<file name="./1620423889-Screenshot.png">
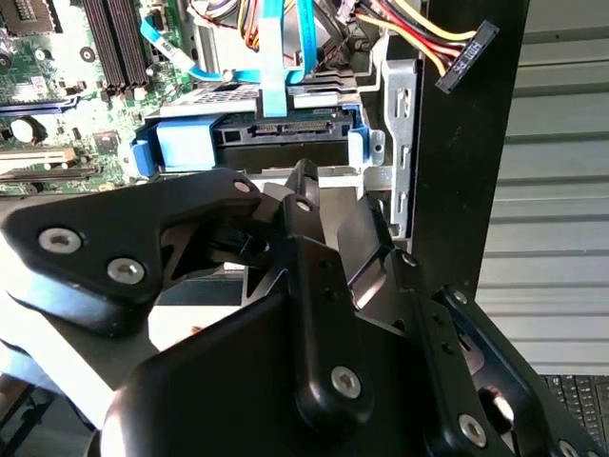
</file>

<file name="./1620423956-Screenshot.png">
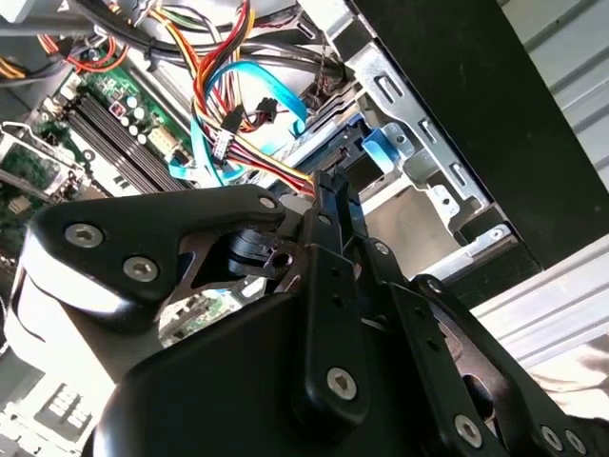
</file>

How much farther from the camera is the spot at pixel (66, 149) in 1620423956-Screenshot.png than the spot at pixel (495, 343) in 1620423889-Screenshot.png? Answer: 21.8 centimeters.
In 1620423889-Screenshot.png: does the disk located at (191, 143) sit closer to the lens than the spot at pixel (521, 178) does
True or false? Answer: True.
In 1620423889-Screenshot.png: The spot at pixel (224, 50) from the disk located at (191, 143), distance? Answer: 15.5 centimeters.
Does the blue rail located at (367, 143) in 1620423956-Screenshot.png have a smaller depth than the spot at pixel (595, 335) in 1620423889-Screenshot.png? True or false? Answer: True.
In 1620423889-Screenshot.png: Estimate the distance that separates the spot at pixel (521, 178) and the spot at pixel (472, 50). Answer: 26.0 centimeters.
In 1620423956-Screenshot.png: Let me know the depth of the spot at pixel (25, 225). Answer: 35.9 centimeters.
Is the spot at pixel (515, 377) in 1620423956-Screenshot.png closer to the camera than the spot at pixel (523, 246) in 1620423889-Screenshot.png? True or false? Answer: True.
